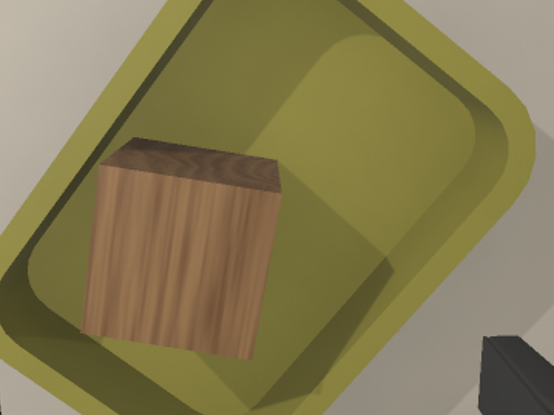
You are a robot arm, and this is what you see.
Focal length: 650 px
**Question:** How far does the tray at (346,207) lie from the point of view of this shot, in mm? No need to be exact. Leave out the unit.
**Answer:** 201

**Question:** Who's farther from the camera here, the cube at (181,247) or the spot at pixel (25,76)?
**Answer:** spot at pixel (25,76)

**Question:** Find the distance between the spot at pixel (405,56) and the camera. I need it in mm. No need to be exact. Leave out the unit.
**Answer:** 190

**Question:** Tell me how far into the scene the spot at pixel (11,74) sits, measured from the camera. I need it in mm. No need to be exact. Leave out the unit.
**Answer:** 191

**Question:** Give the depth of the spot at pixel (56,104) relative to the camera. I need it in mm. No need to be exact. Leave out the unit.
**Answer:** 193

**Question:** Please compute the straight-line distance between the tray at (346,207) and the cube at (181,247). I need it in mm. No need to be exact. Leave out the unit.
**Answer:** 63

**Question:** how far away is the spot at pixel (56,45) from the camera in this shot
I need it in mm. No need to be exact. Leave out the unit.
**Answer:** 189

